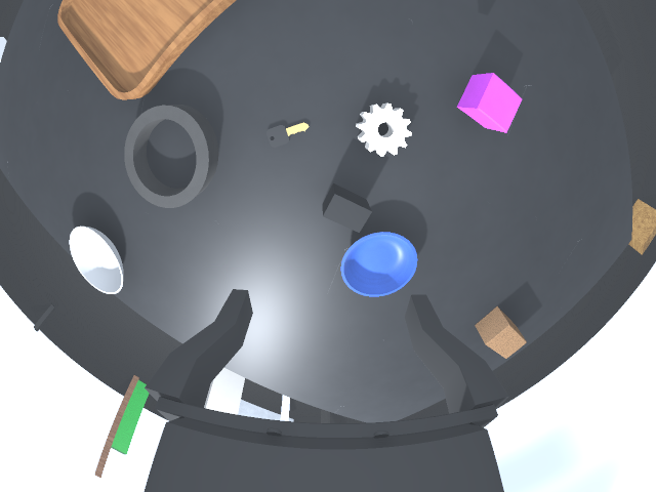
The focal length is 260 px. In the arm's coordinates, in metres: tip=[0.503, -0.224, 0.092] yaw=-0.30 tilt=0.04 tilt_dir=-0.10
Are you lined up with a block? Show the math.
Block: pixel (345, 208)
Spot straight below the gripper: (325, 206)
Offset right in the image ≈ 0.016 m
Offset up in the image ≈ 0.011 m
Image right, in the arm's axes = (cos(yaw), sin(yaw)) = (cos(-0.30), sin(-0.30)) = (0.955, -0.296)
Image up, in the arm's axes = (-sin(yaw), cos(yaw)) = (0.296, 0.955)
Move = offset right * image right + offset up * image up = 0.016 * (0.955, -0.296) + 0.011 * (0.296, 0.955) = (0.019, 0.006) m
Goal = tip + move = (0.503, -0.224) + (0.019, 0.006) = (0.522, -0.218) m
Distance to move = sqrt(0.019^2 + 0.006^2) = 0.01992 m
Lined up (within 0.02 m)? 0.01992 < 0.02, so yes
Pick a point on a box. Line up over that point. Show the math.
Box: pixel (500, 333)
Spot straight below the gripper: (325, 206)
Offset right in the image ≈ 0.265 m
Offset up in the image ≈ -0.168 m
Image right, in the arm's axes = (cos(yaw), sin(yaw)) = (cos(-0.30), sin(-0.30)) = (0.955, -0.296)
Image up, in the arm's axes = (-sin(yaw), cos(yaw)) = (0.296, 0.955)
Move = offset right * image right + offset up * image up = 0.265 * (0.955, -0.296) + (-0.168) * (0.296, 0.955) = (0.203, -0.239) m
Goal = tip + move = (0.503, -0.224) + (0.203, -0.239) = (0.706, -0.463) m
Distance to move = sqrt(0.203^2 + (-0.239)^2) = 0.314 m
Lined up to begin with (within 0.02 m)? 0.314 >= 0.02, so no
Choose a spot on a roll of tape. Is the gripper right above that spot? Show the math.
Roll of tape: pixel (140, 163)
Spot straight below the gripper: (325, 206)
Offset right in the image ≈ -0.193 m
Offset up in the image ≈ 0.058 m
Image right, in the arm's axes = (cos(yaw), sin(yaw)) = (cos(-0.30), sin(-0.30)) = (0.955, -0.296)
Image up, in the arm's axes = (-sin(yaw), cos(yaw)) = (0.296, 0.955)
Move = offset right * image right + offset up * image up = -0.193 * (0.955, -0.296) + 0.058 * (0.296, 0.955) = (-0.167, 0.113) m
Goal = tip + move = (0.503, -0.224) + (-0.167, 0.113) = (0.336, -0.111) m
Distance to move = sqrt((-0.167)^2 + 0.113^2) = 0.202 m
Lined up (within 0.02 m)? 0.202 >= 0.02, so no
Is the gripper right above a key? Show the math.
Key: pixel (284, 133)
Spot straight below the gripper: (325, 206)
Offset right in the image ≈ -0.039 m
Offset up in the image ≈ 0.072 m
Image right, in the arm's axes = (cos(yaw), sin(yaw)) = (cos(-0.30), sin(-0.30)) = (0.955, -0.296)
Image up, in the arm's axes = (-sin(yaw), cos(yaw)) = (0.296, 0.955)
Move = offset right * image right + offset up * image up = -0.039 * (0.955, -0.296) + 0.072 * (0.296, 0.955) = (-0.016, 0.080) m
Goal = tip + move = (0.503, -0.224) + (-0.016, 0.080) = (0.487, -0.144) m
Distance to move = sqrt((-0.016)^2 + 0.080^2) = 0.082 m
Lined up (within 0.02 m)? 0.082 >= 0.02, so no
